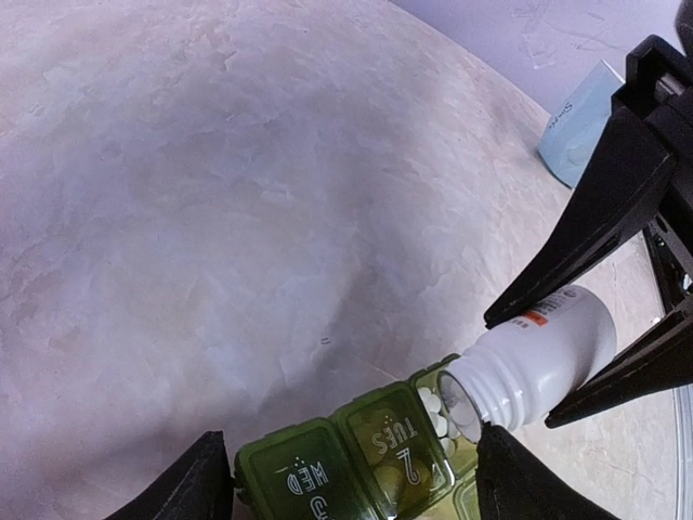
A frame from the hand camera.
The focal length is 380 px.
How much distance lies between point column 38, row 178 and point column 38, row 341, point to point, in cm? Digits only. 6.9
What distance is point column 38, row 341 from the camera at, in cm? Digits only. 9.2
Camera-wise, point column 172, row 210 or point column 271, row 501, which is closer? point column 271, row 501
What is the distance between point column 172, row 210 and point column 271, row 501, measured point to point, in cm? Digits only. 11.0
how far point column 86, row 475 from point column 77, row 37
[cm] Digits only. 23.1
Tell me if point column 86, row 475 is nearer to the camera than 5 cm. No.
